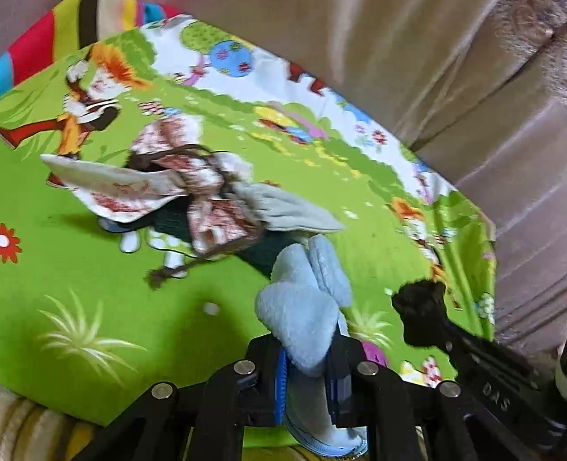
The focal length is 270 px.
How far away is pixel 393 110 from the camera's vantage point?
0.57m

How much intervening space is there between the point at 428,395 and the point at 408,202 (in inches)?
22.26

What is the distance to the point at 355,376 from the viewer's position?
0.07m

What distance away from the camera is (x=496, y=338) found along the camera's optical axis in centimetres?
129.9

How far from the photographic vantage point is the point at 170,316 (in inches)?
6.85

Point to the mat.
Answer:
(65, 282)

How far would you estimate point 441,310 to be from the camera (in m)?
0.17

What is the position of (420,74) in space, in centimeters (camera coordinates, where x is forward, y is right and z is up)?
(46.7, 28.8, 34.4)

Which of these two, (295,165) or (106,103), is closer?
(106,103)

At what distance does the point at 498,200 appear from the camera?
0.61 m

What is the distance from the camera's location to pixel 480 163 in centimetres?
58.9

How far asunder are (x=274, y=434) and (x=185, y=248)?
16.0 centimetres

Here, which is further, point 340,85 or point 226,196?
point 340,85

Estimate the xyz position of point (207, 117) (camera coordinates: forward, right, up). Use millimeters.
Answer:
(351, -108, 159)

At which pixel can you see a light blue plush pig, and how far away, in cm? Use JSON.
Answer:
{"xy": [304, 305], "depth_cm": 10.4}

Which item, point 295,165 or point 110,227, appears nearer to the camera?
point 110,227

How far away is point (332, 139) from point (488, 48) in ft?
1.42

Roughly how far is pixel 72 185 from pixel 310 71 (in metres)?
0.54

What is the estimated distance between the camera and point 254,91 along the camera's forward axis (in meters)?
0.49
